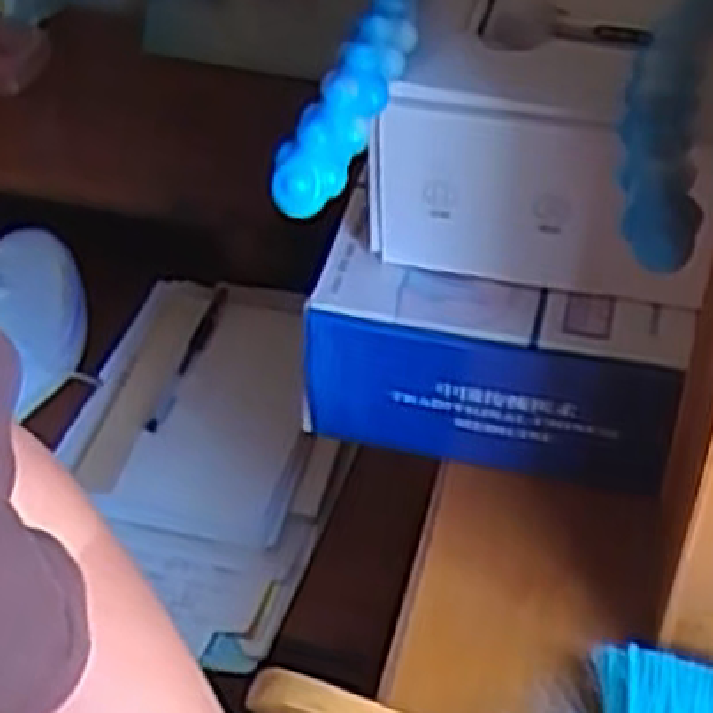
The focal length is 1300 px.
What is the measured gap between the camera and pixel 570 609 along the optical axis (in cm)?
62.2

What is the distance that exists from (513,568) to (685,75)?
259 mm

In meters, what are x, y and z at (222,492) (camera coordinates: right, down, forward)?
(-0.093, 0.094, 0.903)

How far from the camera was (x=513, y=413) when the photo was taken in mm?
626

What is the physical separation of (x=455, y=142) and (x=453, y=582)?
0.215 m

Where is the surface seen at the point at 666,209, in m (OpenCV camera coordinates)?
(0.117, -0.055, 0.485)

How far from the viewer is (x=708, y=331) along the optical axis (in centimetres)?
54.6

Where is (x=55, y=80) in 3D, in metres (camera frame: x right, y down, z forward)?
(-0.260, -0.238, 1.114)

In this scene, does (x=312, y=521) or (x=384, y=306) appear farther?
(x=312, y=521)

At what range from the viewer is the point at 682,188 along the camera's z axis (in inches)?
19.18

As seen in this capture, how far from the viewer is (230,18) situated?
3.545 feet

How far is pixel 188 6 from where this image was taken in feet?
3.643

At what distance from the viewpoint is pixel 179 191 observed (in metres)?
1.028

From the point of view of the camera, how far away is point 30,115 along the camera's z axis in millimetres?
1097

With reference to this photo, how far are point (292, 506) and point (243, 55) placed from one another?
41.2 centimetres

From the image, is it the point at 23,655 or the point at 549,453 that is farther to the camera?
the point at 549,453

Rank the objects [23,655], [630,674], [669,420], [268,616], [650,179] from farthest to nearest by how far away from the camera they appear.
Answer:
1. [268,616]
2. [669,420]
3. [630,674]
4. [650,179]
5. [23,655]

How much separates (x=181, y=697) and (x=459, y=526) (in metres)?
0.284

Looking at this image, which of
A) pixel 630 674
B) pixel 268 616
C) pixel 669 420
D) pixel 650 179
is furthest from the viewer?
pixel 268 616

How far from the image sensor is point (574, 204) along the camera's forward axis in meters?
0.578

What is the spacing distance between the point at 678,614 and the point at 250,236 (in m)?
0.555

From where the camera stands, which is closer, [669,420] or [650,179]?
[650,179]

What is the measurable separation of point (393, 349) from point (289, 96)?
1.651 ft
